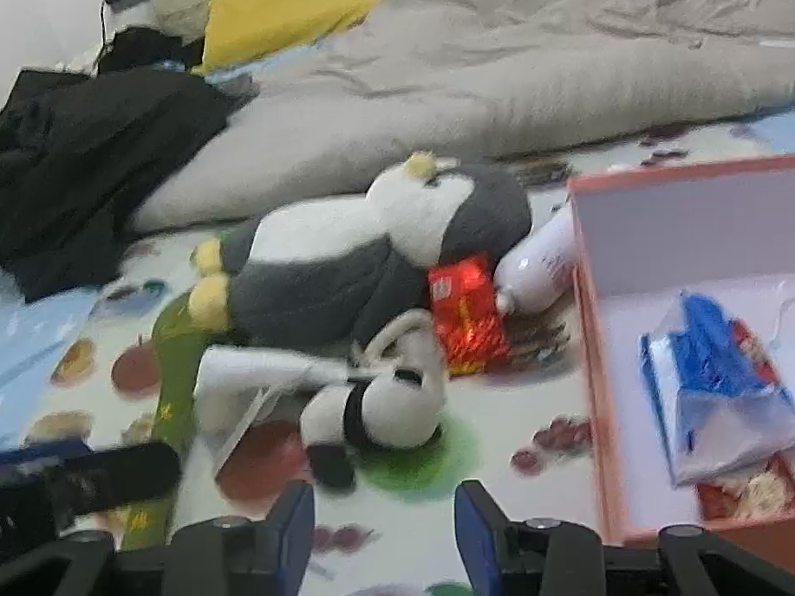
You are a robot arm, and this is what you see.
To find the plush penguin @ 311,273 in the image after spotting the shiny red packet @ 470,327, should I look right or left?
Answer: Left.
The gripper is over the shiny red packet @ 470,327 and must go to the plush penguin. Which way across the image should it move, left or right?
Answer: Left.
At the same distance, could all of the shiny red packet @ 470,327 be captured in a frame sized to just contain the plush penguin?
Answer: Yes.
